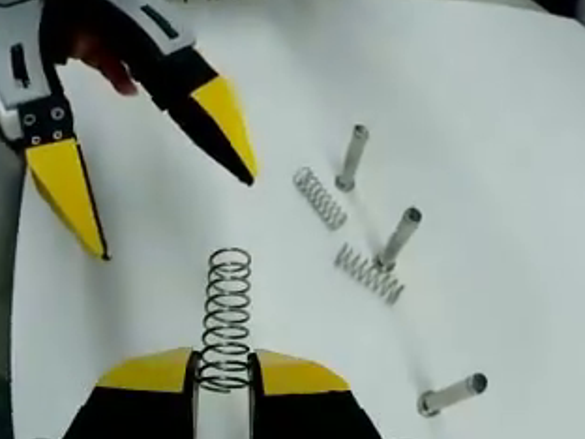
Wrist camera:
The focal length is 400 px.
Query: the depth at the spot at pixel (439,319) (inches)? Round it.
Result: 10 inches
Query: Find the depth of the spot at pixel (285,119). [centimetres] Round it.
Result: 36 centimetres
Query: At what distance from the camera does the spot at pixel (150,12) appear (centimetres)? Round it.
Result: 17 centimetres
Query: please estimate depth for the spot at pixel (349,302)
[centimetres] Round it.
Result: 26 centimetres
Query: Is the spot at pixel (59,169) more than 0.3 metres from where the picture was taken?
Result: no
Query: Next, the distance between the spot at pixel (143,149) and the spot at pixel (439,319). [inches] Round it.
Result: 11 inches
